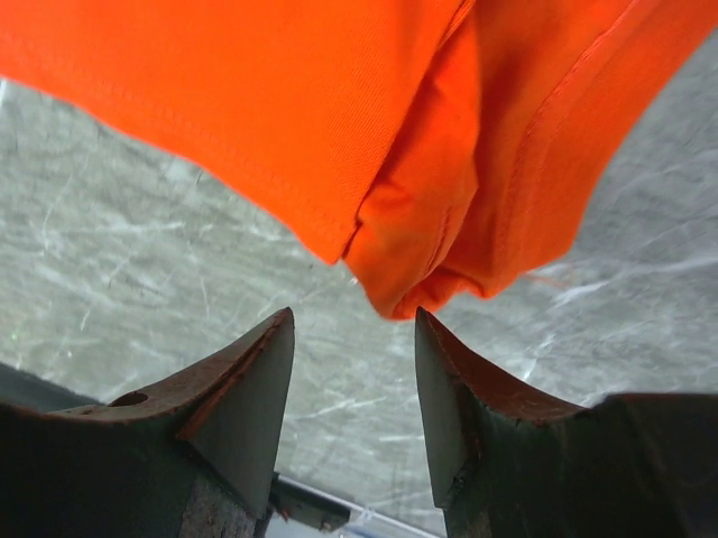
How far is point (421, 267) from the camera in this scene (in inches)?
5.74

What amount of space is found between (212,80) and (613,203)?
0.136m

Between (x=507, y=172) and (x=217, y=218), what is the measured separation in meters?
0.124

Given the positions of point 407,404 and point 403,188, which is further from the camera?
point 407,404

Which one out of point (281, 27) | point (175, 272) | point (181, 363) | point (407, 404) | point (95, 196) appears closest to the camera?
point (281, 27)

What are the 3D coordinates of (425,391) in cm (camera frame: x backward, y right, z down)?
(-11.9, 1.6, 3.4)

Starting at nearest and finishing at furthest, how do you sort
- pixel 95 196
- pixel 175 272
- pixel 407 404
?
pixel 95 196 → pixel 175 272 → pixel 407 404

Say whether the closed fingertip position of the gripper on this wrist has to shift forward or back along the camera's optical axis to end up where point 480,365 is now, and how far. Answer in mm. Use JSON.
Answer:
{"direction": "back", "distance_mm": 54}

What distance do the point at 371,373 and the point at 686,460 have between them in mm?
226

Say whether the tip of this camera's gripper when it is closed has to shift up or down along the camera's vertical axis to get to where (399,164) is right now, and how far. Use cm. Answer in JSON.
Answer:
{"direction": "up", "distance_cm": 4.9}

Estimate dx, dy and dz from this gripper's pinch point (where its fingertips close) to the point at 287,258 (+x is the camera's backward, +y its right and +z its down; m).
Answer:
(-0.052, -0.031, -0.022)

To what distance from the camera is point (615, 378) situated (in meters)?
0.205

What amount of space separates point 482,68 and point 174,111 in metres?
0.099

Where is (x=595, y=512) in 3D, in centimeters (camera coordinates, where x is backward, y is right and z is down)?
(-3.7, 1.9, 2.1)

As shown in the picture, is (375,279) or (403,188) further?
(375,279)

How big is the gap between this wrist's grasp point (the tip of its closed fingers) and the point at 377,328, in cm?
7.3

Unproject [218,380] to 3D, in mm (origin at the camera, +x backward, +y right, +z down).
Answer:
(-86, -29, 22)

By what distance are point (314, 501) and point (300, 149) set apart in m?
0.381

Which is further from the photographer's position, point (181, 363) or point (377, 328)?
point (181, 363)

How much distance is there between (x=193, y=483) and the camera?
0.220ft

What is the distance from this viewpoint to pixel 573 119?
12.6 cm

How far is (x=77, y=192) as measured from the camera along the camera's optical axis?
0.204m

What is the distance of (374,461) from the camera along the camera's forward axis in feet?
1.092

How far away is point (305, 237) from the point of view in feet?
0.533

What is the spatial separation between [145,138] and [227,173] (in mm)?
35

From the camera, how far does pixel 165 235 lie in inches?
8.28

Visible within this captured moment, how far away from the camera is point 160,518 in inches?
2.47
